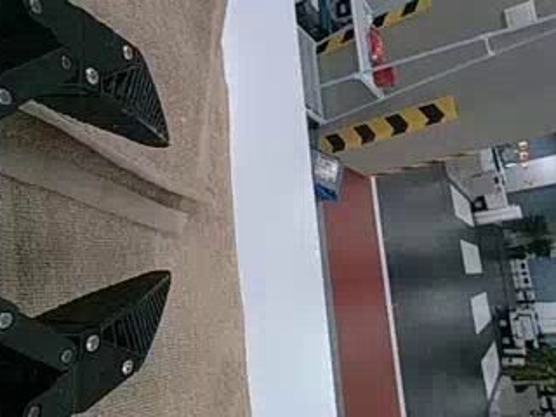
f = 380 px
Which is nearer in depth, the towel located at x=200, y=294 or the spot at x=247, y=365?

The towel located at x=200, y=294.

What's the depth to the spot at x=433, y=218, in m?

Approx. 4.70 meters.

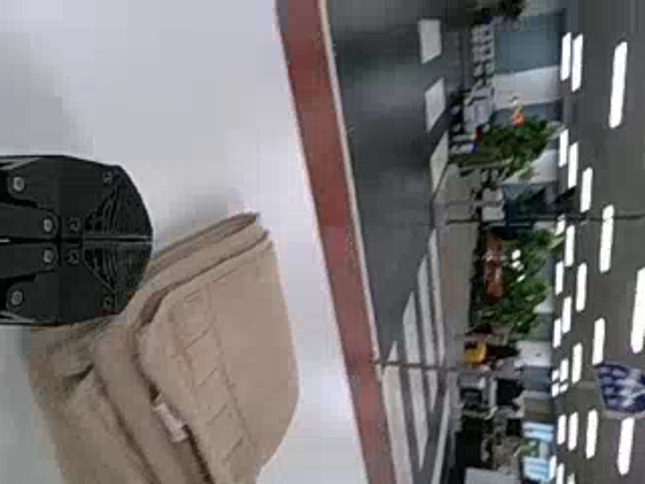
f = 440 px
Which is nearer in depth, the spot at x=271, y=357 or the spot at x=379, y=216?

The spot at x=271, y=357.

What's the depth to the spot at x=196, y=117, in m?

Approx. 0.34 meters.

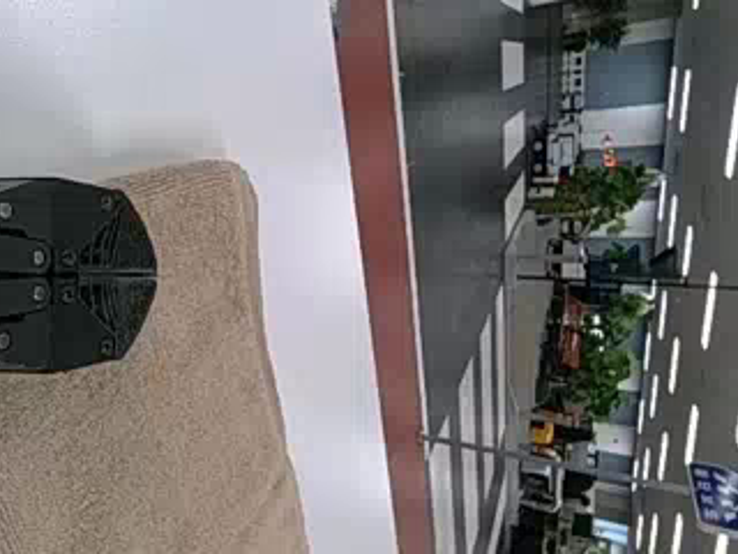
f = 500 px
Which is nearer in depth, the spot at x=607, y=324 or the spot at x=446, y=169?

The spot at x=446, y=169.

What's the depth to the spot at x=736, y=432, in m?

Approx. 6.09 meters.

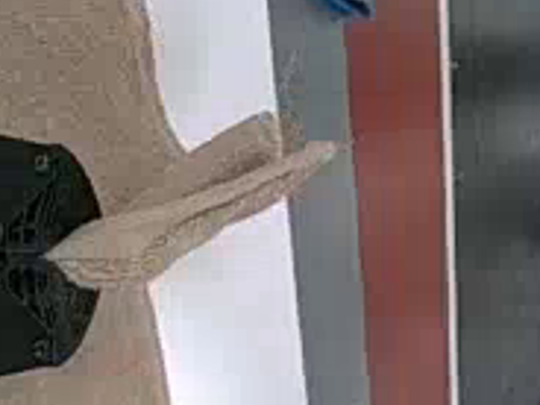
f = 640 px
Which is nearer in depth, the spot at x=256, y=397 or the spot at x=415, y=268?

The spot at x=256, y=397.

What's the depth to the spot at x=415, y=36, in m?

Approx. 2.72 meters.

